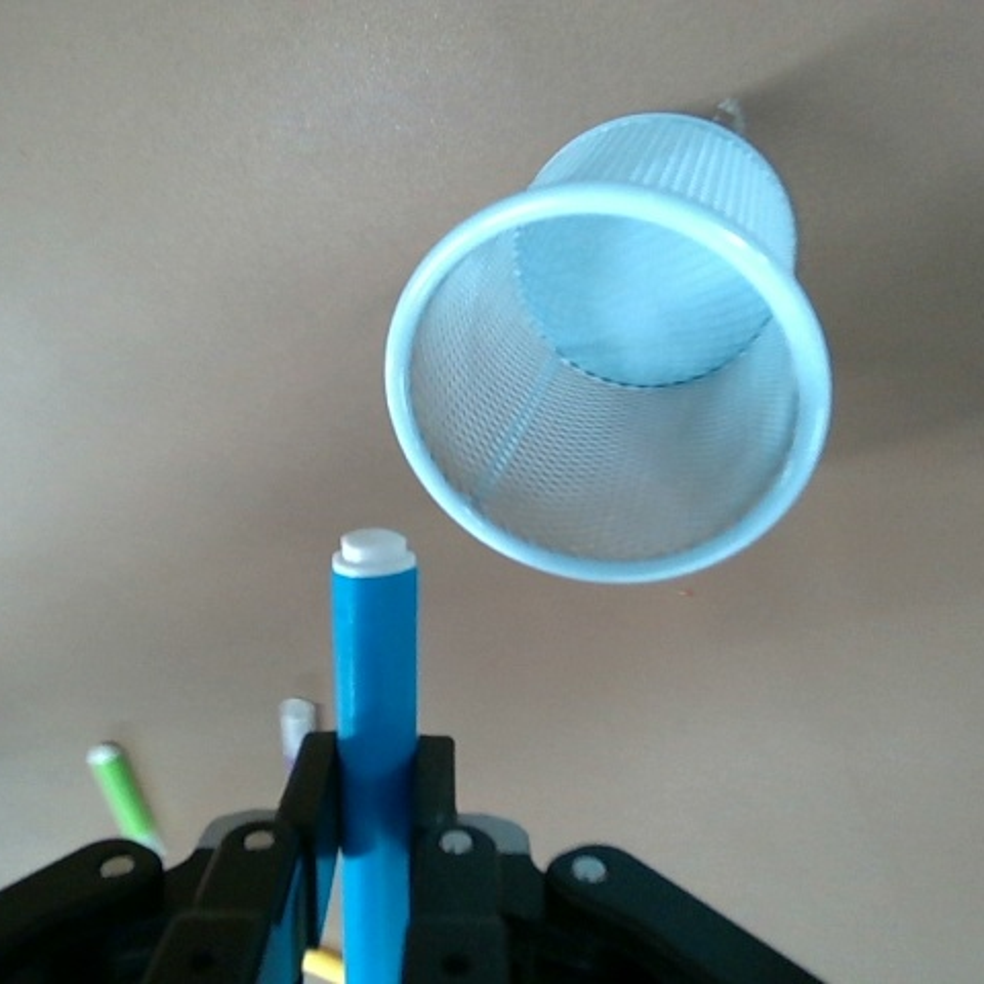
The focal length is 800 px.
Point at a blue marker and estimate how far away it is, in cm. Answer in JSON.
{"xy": [374, 572], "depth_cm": 13.4}
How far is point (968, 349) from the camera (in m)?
0.218
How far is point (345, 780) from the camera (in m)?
0.145
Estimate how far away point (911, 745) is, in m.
0.300
